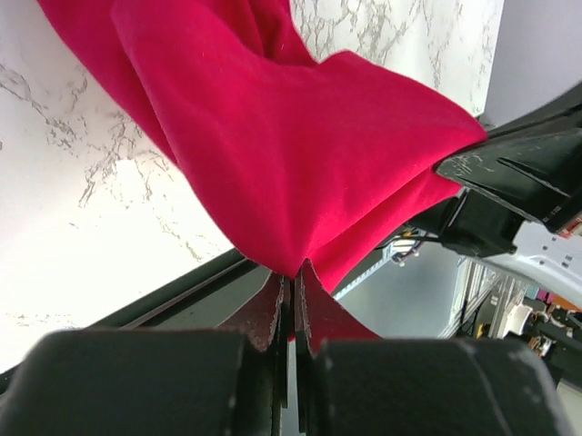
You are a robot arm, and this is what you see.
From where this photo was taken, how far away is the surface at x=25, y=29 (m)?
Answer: Approx. 0.186m.
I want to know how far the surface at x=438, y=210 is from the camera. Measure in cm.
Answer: Approx. 47.9cm.
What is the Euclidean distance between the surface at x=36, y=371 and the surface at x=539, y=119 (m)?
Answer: Approx. 0.258m.
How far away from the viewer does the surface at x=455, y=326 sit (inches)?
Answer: Approx. 39.9in.
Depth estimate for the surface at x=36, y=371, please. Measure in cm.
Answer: Approx. 3.2cm.
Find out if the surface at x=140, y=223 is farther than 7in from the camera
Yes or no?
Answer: Yes.
